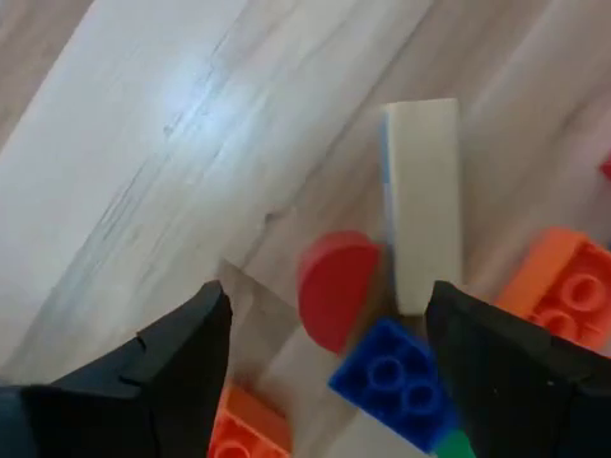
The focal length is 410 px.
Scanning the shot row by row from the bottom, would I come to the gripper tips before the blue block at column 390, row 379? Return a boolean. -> false
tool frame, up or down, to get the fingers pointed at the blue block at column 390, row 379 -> down
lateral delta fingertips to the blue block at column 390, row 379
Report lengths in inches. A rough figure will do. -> right by 1 inch
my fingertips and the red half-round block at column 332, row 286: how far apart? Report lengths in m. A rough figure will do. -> around 0.02 meters
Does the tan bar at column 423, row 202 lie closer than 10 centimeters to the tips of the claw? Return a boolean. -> true
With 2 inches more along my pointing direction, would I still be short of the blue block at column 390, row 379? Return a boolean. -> false
